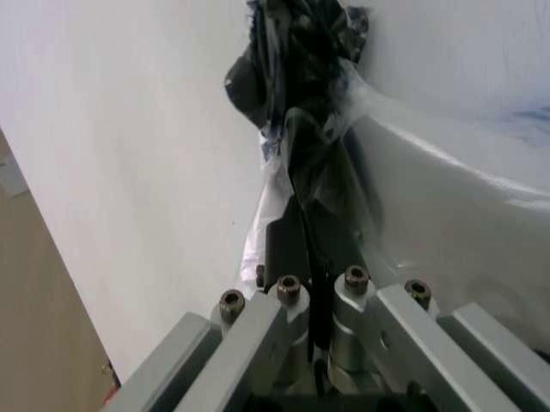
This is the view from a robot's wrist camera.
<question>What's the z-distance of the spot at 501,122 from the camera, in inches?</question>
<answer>4.9 inches.</answer>
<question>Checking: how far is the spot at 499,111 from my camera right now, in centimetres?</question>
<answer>13.0 centimetres.</answer>
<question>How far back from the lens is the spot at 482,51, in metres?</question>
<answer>0.128 metres.</answer>
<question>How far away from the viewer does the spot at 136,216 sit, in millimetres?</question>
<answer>388 millimetres.</answer>
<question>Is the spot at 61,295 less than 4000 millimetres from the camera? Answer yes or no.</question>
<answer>Yes.</answer>
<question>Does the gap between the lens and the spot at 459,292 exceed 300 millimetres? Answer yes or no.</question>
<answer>No.</answer>
